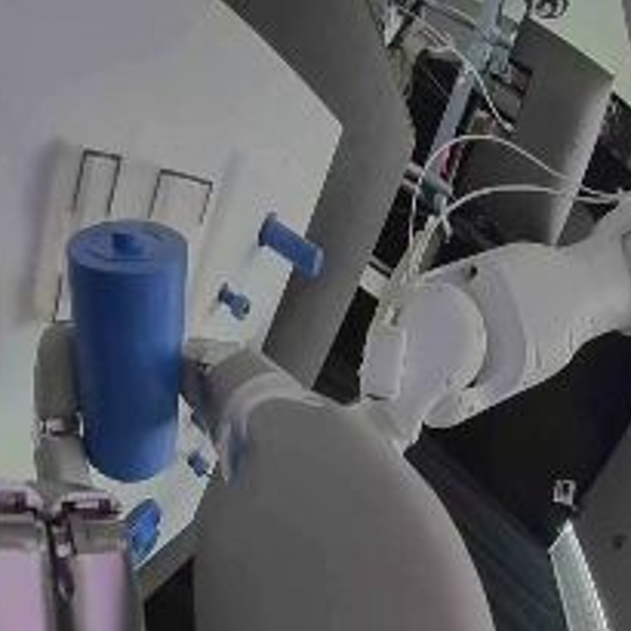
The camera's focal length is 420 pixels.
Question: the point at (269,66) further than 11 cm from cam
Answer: Yes.

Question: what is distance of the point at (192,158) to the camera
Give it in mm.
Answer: 200 mm.

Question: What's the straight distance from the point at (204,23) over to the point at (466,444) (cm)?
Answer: Roughly 302.1 cm in a straight line.

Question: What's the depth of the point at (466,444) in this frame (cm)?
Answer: Looks like 287.5 cm.

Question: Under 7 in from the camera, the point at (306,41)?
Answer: No.

